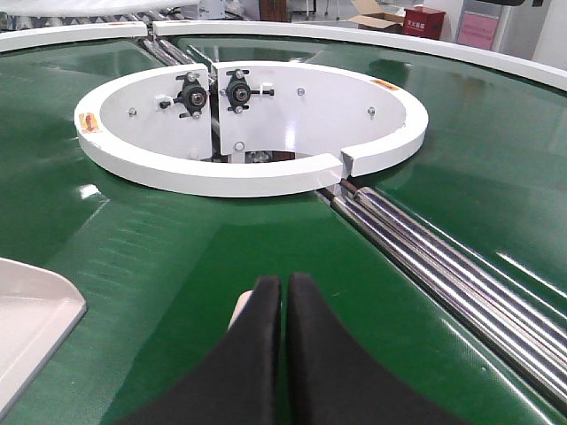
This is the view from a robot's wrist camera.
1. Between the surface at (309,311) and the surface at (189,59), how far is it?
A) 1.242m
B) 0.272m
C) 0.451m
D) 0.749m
A) 1.242m
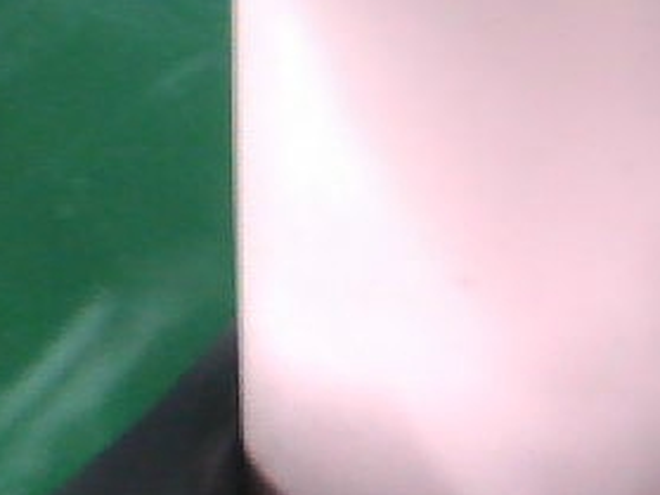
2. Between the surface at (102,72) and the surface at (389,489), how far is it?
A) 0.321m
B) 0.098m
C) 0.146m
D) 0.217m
C) 0.146m
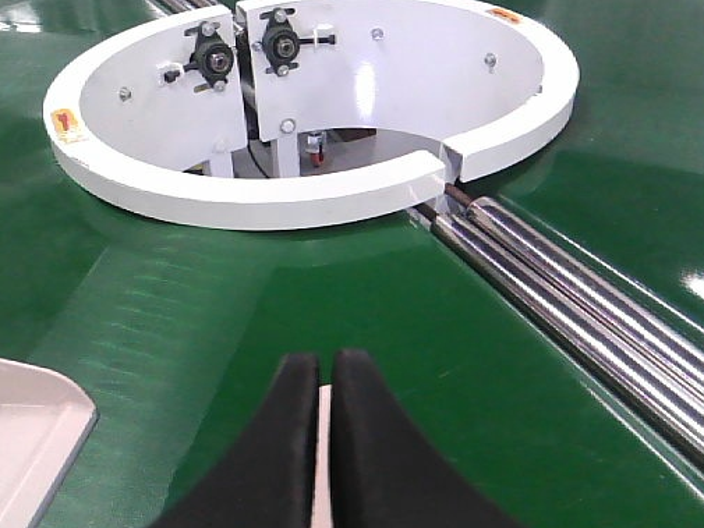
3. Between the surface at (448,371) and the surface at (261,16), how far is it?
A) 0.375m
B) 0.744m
B) 0.744m
